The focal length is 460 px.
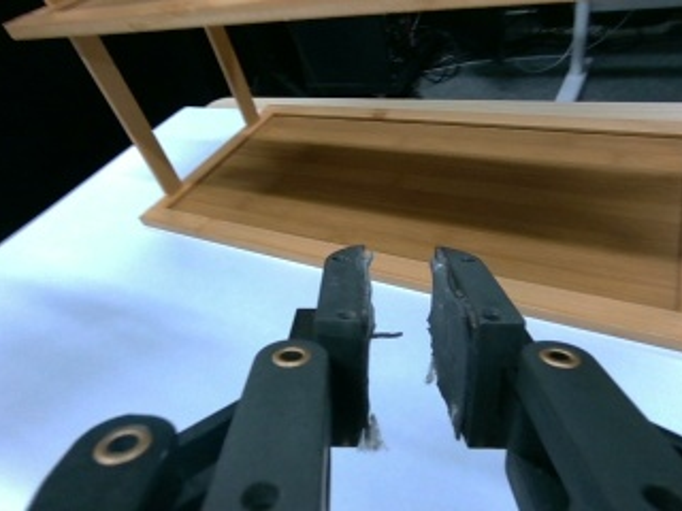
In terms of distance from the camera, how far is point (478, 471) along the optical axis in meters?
0.225

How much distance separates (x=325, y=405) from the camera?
2.37 inches

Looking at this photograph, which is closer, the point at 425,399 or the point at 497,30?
the point at 425,399

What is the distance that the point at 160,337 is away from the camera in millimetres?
346

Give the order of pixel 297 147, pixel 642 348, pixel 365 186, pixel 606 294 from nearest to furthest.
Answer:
pixel 642 348, pixel 606 294, pixel 365 186, pixel 297 147

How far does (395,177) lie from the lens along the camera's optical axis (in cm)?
41.2

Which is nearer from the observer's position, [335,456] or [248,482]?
[248,482]

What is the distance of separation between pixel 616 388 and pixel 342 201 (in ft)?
1.161

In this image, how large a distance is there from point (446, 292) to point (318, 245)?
0.905 feet

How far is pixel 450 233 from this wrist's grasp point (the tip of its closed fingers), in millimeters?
243

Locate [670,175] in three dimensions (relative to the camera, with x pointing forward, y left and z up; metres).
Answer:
(0.331, -0.244, 0.059)

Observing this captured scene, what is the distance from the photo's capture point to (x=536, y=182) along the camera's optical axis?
1.189ft

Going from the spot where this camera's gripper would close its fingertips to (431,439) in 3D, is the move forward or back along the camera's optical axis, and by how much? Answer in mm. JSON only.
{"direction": "forward", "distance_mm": 130}

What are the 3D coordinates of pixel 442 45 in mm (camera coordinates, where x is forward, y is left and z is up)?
(2070, -459, 950)

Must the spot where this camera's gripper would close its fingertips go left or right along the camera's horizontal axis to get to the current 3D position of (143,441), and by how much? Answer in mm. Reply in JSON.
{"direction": "left", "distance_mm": 37}

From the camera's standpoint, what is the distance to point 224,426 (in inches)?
2.64

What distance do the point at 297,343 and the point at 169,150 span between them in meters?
0.558

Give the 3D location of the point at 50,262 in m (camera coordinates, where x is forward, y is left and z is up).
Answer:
(0.456, 0.280, -0.007)

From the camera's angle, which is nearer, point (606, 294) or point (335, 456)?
point (335, 456)

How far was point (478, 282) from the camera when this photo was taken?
0.288 ft

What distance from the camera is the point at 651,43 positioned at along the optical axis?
1763 millimetres

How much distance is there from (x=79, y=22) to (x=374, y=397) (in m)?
0.293

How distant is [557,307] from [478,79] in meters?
1.828

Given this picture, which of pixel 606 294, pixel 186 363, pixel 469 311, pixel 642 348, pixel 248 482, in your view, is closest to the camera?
pixel 248 482

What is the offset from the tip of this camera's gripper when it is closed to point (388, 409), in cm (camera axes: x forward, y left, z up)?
(14.9, -1.4, -8.1)

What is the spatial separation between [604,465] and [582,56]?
6.349 feet

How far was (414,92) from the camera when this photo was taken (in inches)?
75.84
